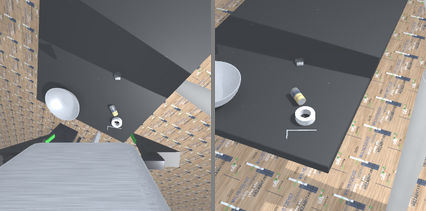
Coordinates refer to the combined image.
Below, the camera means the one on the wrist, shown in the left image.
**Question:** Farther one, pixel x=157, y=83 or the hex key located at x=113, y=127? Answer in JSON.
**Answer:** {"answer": "hex key located at x=113, y=127"}

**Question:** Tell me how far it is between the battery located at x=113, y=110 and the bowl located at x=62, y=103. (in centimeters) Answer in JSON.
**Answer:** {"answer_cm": 28.9}

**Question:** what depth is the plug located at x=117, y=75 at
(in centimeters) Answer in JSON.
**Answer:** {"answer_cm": 36.2}

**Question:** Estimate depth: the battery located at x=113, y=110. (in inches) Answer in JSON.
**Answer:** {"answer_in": 16.8}

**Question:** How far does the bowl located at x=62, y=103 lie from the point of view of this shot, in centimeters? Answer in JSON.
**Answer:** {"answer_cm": 49.6}

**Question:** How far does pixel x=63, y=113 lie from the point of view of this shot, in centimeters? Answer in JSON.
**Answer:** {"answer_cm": 49.6}

